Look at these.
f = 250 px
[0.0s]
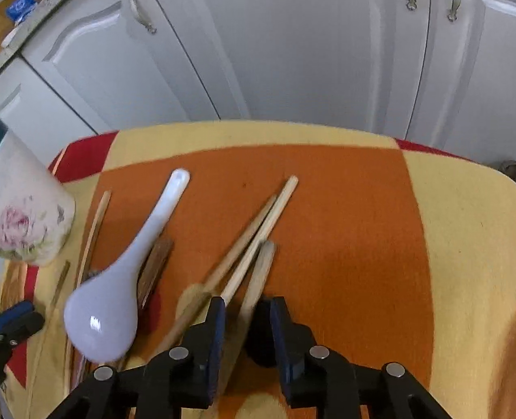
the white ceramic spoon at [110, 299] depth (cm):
12.1
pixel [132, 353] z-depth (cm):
12.3
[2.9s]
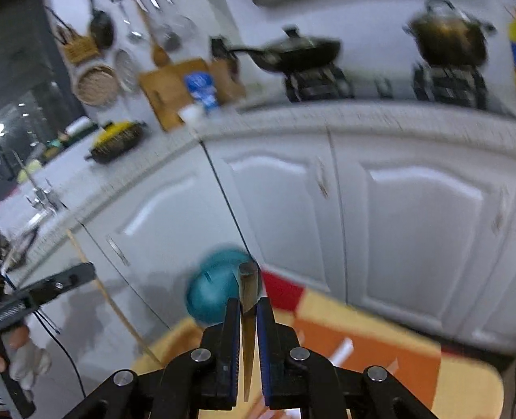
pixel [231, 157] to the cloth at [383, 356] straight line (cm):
67.5
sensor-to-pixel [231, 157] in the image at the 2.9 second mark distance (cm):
78.0
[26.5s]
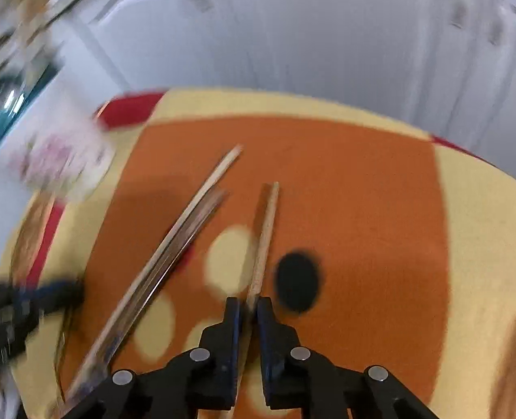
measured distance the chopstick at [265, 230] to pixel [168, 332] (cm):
8.4
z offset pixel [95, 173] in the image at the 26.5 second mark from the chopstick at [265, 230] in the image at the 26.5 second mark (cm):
6.1
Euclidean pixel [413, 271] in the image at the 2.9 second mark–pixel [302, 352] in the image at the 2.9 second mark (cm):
67.2
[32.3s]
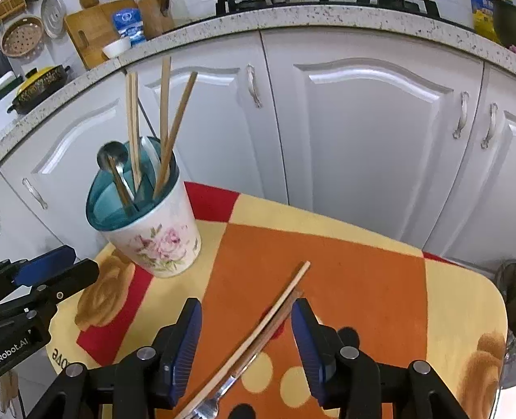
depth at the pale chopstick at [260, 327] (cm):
23.0
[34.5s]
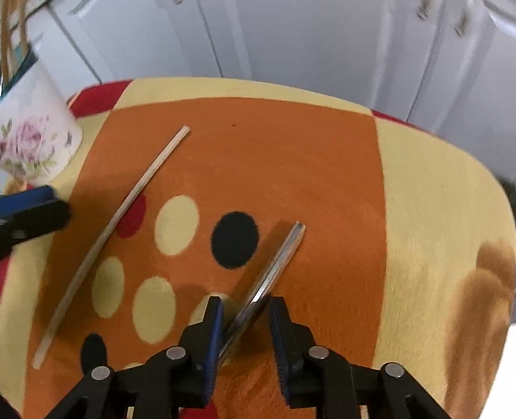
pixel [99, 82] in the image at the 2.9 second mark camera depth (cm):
90.6
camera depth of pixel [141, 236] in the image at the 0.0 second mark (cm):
15.1
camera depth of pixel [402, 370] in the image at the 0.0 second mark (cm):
6.0
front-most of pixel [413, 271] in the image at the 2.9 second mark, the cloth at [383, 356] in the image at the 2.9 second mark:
cloth at [383, 356] in the image at the 2.9 second mark
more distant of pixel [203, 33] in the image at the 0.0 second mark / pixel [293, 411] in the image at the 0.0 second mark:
pixel [203, 33] in the image at the 0.0 second mark
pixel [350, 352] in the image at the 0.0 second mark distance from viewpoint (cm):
10.1
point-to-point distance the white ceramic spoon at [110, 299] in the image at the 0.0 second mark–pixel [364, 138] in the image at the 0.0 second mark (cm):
19.3
